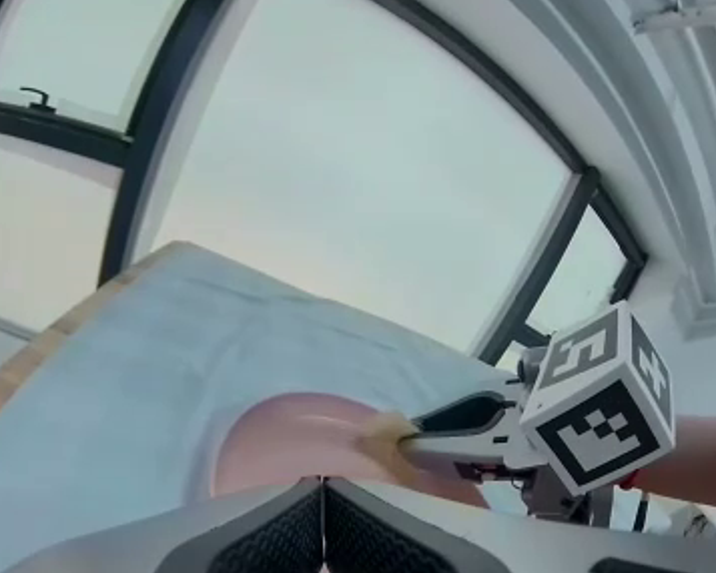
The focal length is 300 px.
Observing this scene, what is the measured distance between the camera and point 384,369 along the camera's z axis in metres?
0.54

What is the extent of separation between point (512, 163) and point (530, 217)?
258mm

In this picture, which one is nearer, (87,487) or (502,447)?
(87,487)

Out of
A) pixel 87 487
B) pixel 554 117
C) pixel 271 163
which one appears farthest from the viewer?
pixel 554 117

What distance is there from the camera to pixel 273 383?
320 mm

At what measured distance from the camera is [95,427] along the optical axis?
149 mm

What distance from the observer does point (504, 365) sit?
1.46 metres

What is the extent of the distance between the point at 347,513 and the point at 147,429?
7.17 inches

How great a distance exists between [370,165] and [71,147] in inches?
39.89

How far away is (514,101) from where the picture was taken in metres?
1.09

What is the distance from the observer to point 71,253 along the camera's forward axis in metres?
0.79

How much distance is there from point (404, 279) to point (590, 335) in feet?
3.49

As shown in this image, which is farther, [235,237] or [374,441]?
[235,237]

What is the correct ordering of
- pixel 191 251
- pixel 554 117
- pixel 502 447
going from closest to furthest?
pixel 502 447 < pixel 191 251 < pixel 554 117

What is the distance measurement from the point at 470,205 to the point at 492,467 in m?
1.17

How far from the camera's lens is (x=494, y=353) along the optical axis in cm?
135.3

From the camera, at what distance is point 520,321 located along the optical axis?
1.35 metres

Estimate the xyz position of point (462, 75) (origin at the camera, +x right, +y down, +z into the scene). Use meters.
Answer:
(0.405, -0.805, 1.034)

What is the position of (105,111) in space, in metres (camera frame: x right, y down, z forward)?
(-0.811, -0.619, 0.748)

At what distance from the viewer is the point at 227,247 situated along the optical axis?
3.309ft

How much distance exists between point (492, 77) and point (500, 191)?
44.9cm

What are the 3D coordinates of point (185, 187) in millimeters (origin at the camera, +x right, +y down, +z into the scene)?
(-572, -351, 914)

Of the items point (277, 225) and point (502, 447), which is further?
point (277, 225)
